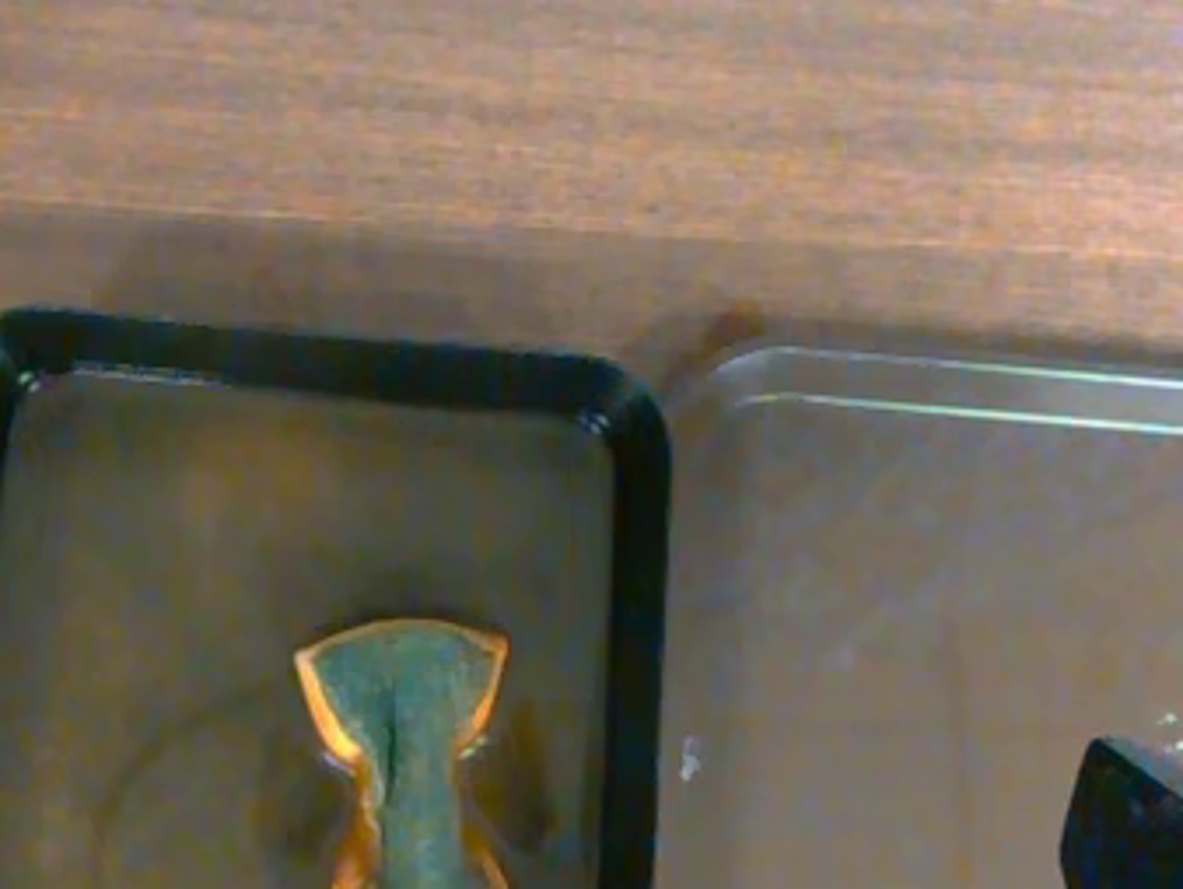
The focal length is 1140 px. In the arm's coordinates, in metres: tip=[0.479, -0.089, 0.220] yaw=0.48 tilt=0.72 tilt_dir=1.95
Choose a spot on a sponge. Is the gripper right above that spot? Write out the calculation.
Sponge: pixel (407, 806)
Going straight down, the gripper lands at: (440, 743)
Gap right in the picture ≈ -0.008 m
Gap up in the picture ≈ -0.015 m
Picture right, in the arm's axes = (cos(yaw), sin(yaw)) = (cos(0.48), sin(0.48)) = (0.887, 0.462)
Picture up, in the arm's axes = (-sin(yaw), cos(yaw)) = (-0.462, 0.887)
Move = gap right × picture right + gap up × picture up = -0.008 × (0.887, 0.462) + (-0.015) × (-0.462, 0.887) = (0.000, -0.017) m
Target = tip + move = (0.479, -0.089) + (0.000, -0.017) = (0.479, -0.106) m
Length of the move = √(0.000² + (-0.017)²) = 0.017 m
Lined up (within 0.02 m)? 0.017 < 0.02, so yes
